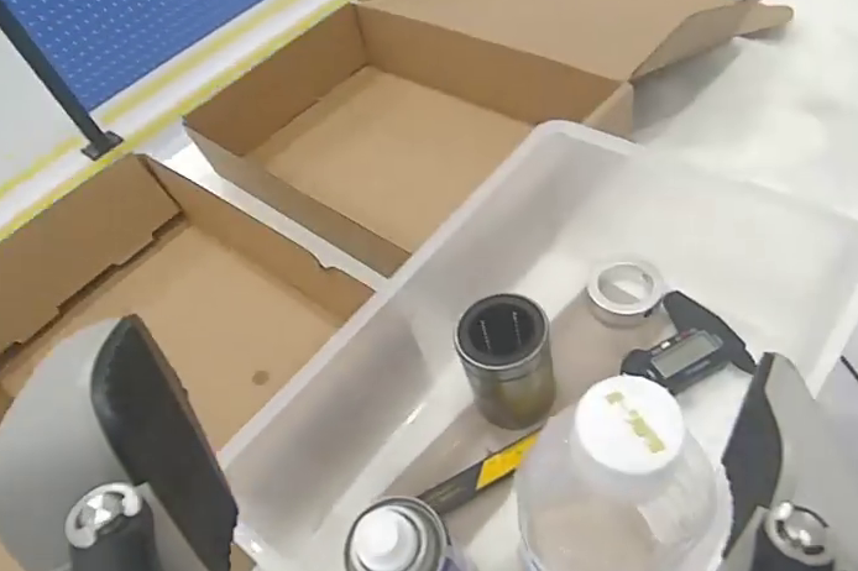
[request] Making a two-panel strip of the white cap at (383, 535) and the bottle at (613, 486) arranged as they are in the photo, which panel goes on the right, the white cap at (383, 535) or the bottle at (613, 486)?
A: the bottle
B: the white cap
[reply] A
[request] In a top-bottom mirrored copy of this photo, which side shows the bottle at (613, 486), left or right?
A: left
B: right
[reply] B
